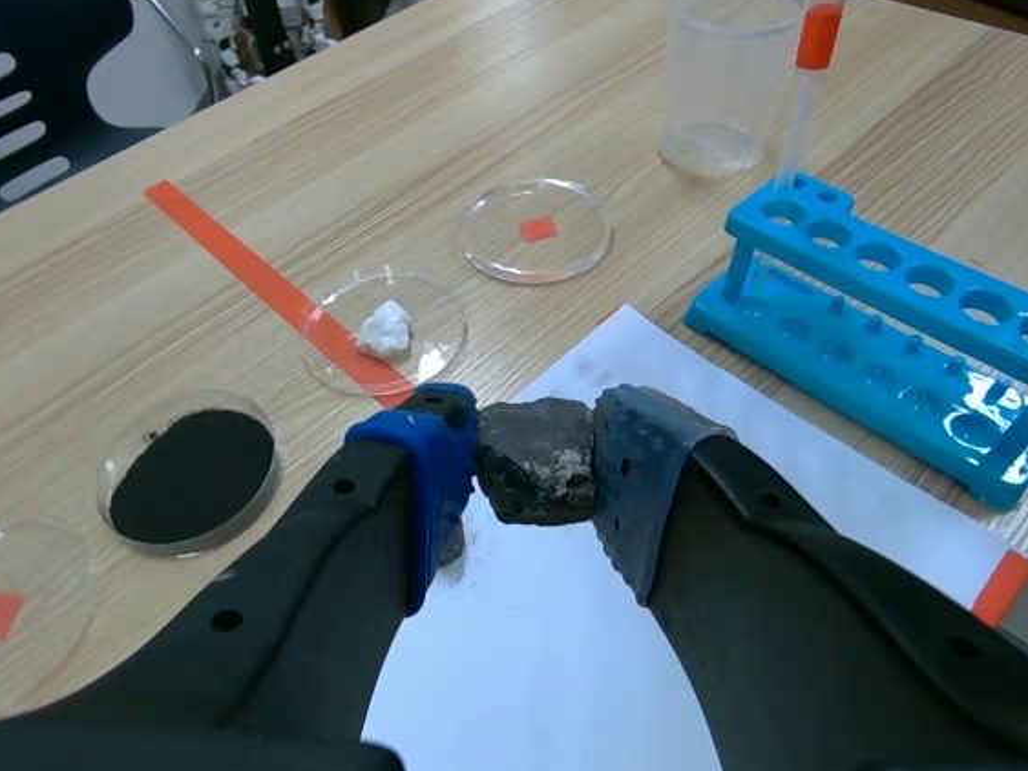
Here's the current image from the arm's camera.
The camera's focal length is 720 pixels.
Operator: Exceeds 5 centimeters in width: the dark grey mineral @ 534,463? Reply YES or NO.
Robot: NO.
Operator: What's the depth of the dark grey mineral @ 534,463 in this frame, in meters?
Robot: Close to 0.135 meters.
